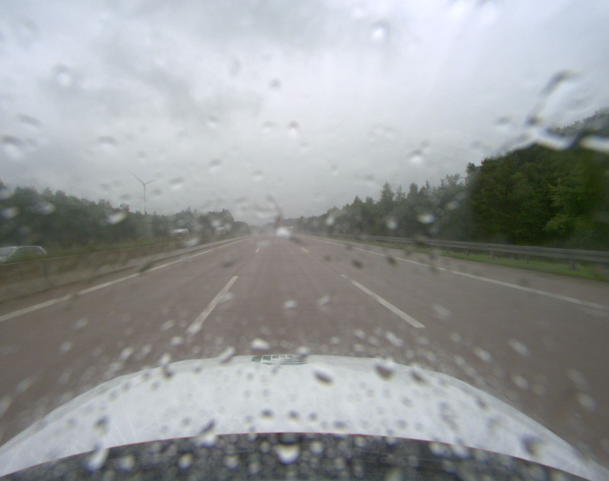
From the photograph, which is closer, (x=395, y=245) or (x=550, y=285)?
(x=550, y=285)

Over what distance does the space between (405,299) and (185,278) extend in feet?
22.3

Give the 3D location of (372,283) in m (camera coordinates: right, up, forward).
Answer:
(1.82, -1.15, 9.64)

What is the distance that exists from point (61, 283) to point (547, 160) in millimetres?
39535

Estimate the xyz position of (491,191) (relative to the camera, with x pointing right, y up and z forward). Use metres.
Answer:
(19.55, 5.15, 37.82)

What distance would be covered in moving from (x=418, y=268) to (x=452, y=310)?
20.8 ft

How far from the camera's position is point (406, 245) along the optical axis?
26.0 metres

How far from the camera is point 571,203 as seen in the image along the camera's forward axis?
28.0 meters

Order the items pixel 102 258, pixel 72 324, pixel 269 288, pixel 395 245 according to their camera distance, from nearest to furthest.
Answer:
pixel 72 324 < pixel 269 288 < pixel 102 258 < pixel 395 245

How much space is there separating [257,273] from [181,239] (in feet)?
42.2

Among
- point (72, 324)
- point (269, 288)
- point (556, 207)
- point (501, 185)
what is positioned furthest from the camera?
point (501, 185)

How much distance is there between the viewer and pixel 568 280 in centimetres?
995

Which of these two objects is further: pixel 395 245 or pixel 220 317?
pixel 395 245

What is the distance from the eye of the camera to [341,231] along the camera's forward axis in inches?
1878

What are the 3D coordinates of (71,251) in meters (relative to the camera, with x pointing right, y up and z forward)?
(-7.33, -0.33, 10.07)

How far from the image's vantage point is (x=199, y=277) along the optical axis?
1073 cm

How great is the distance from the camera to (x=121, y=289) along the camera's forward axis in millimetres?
8498

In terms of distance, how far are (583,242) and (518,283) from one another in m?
20.6

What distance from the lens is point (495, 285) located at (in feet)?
30.9

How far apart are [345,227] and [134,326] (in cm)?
4327

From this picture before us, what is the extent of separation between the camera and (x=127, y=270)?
12792 millimetres

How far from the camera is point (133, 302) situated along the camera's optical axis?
7.02m

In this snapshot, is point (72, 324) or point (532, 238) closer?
point (72, 324)
